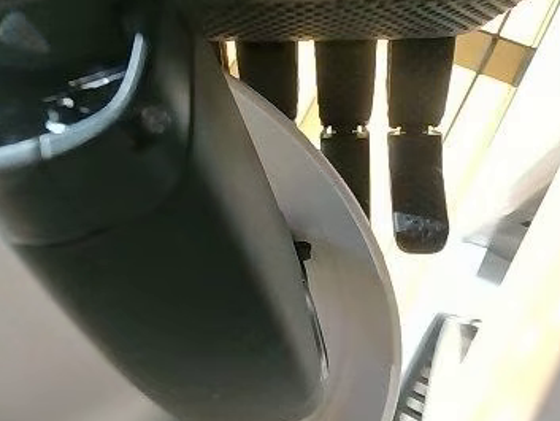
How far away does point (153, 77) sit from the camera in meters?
0.050

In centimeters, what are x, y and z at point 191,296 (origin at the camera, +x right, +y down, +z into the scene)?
(-1.2, 1.2, 6.7)

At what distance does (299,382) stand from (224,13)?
0.063 meters

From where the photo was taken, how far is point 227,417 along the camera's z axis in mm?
89

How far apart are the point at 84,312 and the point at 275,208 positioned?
3.6 centimetres

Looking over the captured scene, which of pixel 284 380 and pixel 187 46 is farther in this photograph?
pixel 284 380

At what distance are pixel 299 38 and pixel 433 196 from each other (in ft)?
0.266

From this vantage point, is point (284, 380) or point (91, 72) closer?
point (91, 72)

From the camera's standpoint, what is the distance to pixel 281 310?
0.075 metres

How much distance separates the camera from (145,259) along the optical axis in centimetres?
6.1

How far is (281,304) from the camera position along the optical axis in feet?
0.246

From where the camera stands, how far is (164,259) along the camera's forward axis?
0.062m

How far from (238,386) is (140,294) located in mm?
28

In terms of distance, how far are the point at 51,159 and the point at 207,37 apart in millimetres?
29

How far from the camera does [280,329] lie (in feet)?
0.250

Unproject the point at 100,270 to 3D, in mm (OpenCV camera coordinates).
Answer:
(-23, 8, 61)

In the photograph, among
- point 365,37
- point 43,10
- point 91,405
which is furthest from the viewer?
point 91,405

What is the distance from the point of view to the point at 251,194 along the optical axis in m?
0.070

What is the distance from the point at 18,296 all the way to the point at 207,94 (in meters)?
0.119

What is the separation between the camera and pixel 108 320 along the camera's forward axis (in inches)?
2.63

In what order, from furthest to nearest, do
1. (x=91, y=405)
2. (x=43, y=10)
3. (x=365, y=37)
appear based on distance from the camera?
1. (x=91, y=405)
2. (x=365, y=37)
3. (x=43, y=10)

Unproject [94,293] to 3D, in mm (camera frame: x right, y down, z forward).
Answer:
(-24, 11, 64)
